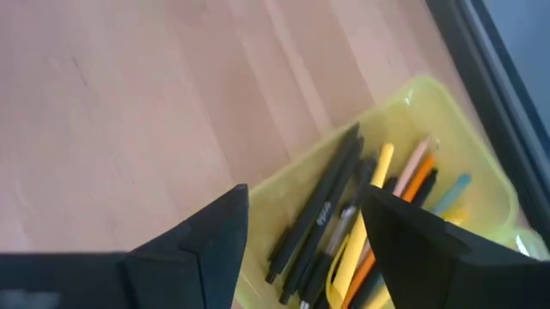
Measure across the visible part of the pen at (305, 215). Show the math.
Actual span ≈ 13.5 cm
Opposite edges: (265, 280), (358, 132)
Apparent span = √((358 − 265)² + (280 − 132)²) = 175 px
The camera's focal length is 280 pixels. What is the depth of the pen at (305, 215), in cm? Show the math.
Depth = focal length × actual span ÷ apparent span = 280 × 13.5 ÷ 175 = 21.6 cm
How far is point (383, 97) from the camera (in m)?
0.240
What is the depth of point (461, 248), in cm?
6.1
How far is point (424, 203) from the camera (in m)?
0.233
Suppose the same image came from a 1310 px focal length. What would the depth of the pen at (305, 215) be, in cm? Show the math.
Depth = focal length × actual span ÷ apparent span = 1310 × 13.5 ÷ 175 = 101.1 cm
